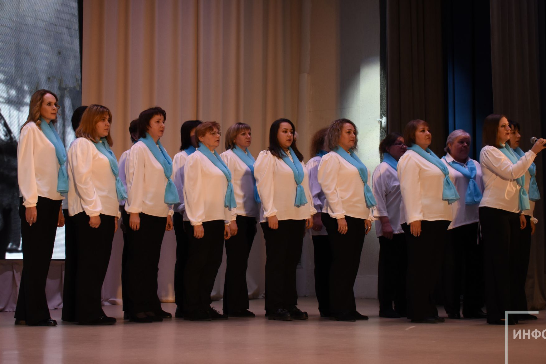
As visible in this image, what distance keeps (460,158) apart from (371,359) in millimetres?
2935

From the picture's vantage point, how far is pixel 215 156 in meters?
5.13

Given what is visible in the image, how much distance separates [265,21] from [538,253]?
14.7ft

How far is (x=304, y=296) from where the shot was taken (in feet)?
27.5

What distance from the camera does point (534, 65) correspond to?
6216 mm

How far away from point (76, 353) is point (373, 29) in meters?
6.23

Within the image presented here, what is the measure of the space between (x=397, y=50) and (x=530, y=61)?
1501mm

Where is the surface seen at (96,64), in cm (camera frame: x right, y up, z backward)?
(-190, 126, -725)

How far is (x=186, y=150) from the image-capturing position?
5.58 meters

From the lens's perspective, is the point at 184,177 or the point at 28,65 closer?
the point at 184,177

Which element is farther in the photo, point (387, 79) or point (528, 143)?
point (387, 79)

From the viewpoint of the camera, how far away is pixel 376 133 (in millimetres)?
8186

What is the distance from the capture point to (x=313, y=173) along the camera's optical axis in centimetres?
553

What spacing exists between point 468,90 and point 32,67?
4558 mm

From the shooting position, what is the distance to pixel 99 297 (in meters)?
4.68

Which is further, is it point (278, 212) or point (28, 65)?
point (28, 65)

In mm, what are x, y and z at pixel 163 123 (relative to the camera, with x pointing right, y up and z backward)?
(-828, 443, -5083)

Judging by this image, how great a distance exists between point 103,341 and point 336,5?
6.18 metres

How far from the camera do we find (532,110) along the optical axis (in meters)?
6.14

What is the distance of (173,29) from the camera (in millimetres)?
7711

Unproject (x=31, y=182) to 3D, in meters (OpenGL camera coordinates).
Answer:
(-1.62, -0.01, -4.51)

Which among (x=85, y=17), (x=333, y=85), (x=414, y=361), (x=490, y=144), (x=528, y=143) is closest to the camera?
(x=414, y=361)

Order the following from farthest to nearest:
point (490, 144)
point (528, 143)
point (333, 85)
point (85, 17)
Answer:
1. point (333, 85)
2. point (85, 17)
3. point (528, 143)
4. point (490, 144)
